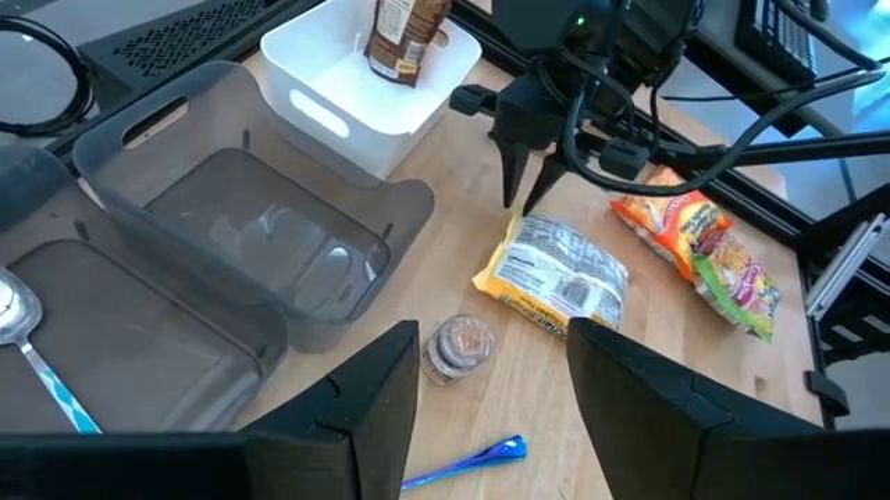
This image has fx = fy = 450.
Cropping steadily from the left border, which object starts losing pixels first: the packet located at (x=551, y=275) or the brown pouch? The brown pouch.
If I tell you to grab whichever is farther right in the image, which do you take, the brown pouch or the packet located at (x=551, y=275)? The packet.
